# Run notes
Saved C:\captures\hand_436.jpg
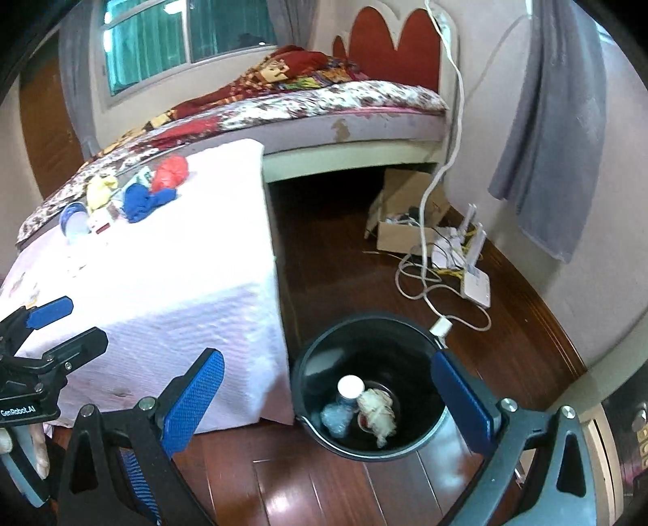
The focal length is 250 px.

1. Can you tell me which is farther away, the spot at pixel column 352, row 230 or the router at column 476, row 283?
spot at pixel column 352, row 230
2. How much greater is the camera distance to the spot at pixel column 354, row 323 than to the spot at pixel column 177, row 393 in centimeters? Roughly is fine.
34
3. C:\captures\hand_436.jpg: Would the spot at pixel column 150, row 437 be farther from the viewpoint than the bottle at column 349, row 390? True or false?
False
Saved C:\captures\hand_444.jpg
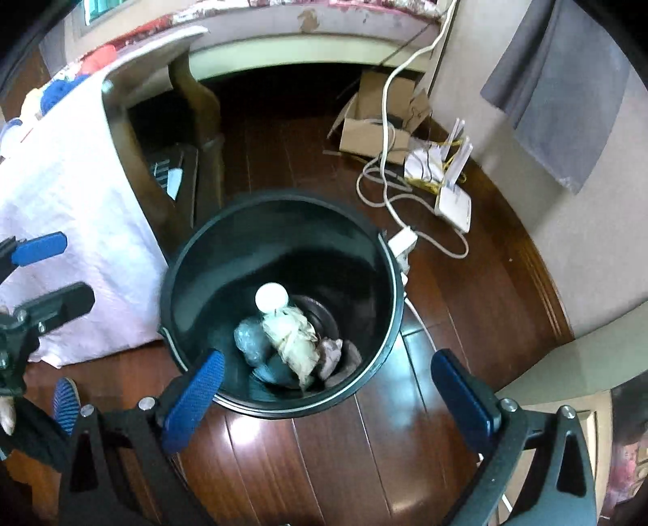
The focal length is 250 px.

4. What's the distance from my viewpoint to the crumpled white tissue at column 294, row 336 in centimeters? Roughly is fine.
33
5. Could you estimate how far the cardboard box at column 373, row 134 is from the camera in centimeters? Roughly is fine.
62
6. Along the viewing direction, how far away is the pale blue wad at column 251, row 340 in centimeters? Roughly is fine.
38
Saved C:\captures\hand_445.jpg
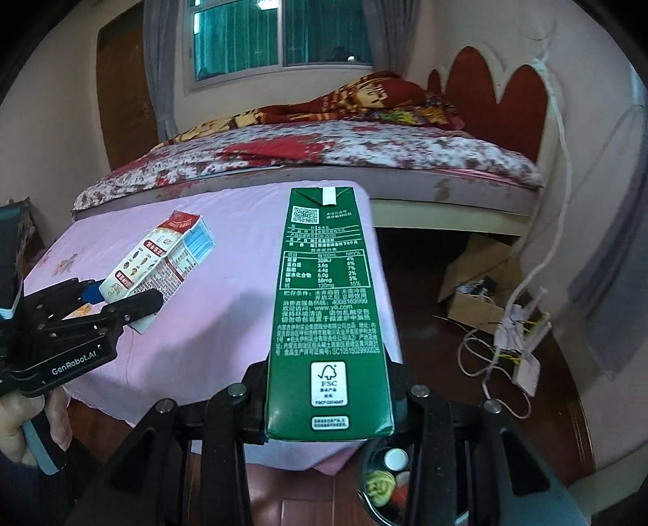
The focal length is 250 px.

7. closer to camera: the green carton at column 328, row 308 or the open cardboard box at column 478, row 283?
green carton
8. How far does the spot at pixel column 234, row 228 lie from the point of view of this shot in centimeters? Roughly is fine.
44
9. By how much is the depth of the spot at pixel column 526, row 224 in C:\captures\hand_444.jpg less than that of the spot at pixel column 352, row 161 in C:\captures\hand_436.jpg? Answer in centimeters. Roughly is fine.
27
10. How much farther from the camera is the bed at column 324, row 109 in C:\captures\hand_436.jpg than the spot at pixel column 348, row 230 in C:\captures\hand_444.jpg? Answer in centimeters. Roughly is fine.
35
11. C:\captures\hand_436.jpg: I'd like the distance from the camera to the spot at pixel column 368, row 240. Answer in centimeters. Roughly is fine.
93
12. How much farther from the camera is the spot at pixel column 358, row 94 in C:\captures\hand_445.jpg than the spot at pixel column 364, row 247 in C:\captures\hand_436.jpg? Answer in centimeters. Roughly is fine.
25
